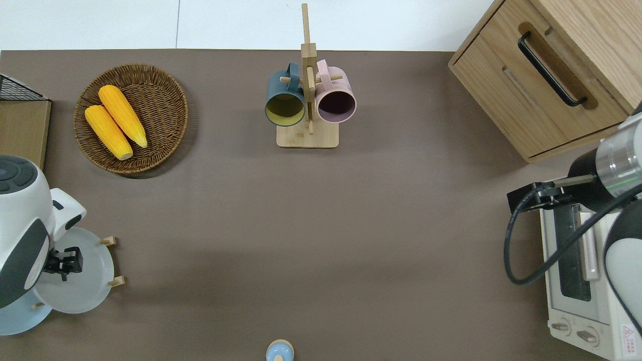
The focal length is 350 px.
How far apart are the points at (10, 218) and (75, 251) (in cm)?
24.0
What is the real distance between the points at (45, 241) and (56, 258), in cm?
19.6
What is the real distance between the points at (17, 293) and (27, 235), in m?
0.067
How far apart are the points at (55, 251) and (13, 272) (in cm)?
23.5
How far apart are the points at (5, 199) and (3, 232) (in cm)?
3.7
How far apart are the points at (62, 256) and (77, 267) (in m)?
0.043
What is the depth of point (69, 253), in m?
0.609
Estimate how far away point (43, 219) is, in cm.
46.6
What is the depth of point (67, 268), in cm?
63.9
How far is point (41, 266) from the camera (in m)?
0.456
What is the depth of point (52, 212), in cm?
51.5
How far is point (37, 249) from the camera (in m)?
0.424
